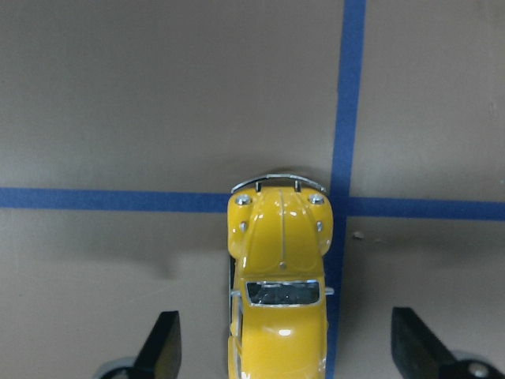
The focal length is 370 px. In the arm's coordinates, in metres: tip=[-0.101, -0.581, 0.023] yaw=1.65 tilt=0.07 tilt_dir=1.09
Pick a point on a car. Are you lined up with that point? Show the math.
Car: pixel (279, 223)
Where the gripper would land: (283, 322)
Error right in the picture ≈ -0.001 m
Error up in the picture ≈ 0.043 m
Picture right, in the arm's axes = (cos(yaw), sin(yaw)) = (cos(1.65), sin(1.65)) = (-0.079, 0.997)
Picture up, in the arm's axes = (-sin(yaw), cos(yaw)) = (-0.997, -0.079)
Move = error right · picture right + error up · picture up = -0.001 · (-0.079, 0.997) + 0.043 · (-0.997, -0.079) = (-0.043, -0.004) m
Target = tip + move = (-0.101, -0.581) + (-0.043, -0.004) = (-0.144, -0.585) m
Distance to move = √((-0.043)² + (-0.004)²) = 0.043 m
Lined up (within 0.02 m)? 0.043 ≥ 0.02, so no
